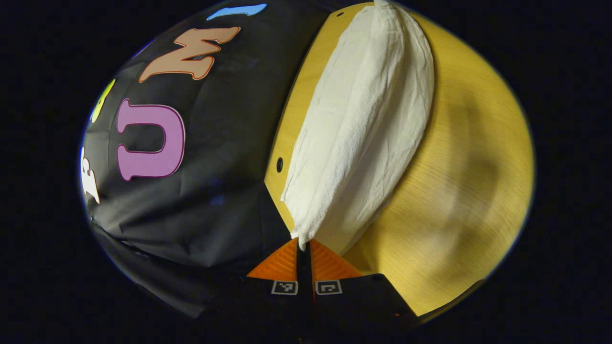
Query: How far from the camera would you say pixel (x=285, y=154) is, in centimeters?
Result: Its depth is about 49.3 centimeters.
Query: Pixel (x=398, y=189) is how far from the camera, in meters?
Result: Maybe 0.154 meters.
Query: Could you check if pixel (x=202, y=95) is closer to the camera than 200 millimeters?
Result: no
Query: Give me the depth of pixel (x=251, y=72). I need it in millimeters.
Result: It's 381 millimeters away.
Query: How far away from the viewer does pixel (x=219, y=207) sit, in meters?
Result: That's 0.511 meters.
